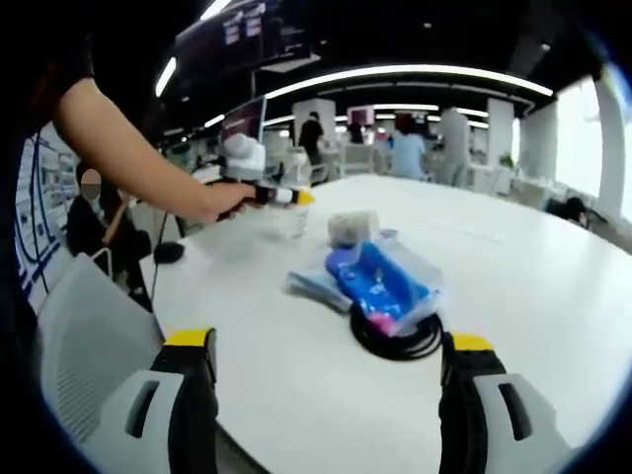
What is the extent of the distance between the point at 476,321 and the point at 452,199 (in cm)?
64.2

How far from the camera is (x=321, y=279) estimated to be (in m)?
0.304

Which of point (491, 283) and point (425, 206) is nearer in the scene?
point (491, 283)

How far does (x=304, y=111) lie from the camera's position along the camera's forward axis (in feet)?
15.544

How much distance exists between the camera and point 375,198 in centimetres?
71.4

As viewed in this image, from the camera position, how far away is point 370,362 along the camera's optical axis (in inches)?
7.32

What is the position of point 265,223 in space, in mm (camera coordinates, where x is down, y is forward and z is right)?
(-46, 548, -161)

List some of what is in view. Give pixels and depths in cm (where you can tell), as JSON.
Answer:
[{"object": "cup", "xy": [353, 227], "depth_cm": 35.5}, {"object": "blue packet", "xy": [380, 283], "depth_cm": 25.7}, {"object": "coiled black cable", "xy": [395, 334]}, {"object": "bottle", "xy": [289, 219], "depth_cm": 42.4}]

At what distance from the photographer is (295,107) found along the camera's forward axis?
4.655m

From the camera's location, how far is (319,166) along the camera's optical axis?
10.078 ft

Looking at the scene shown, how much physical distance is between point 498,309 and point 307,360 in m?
0.272

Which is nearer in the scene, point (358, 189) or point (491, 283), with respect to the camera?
point (491, 283)

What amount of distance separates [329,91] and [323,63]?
5.042 feet

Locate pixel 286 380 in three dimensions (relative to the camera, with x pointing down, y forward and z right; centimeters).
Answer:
(13.8, 17.1, -3.8)

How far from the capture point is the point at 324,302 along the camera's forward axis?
10.84 inches

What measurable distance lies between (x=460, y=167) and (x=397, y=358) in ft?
8.867

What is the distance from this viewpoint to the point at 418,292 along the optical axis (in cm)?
20.6

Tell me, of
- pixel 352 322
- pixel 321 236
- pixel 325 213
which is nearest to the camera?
pixel 352 322
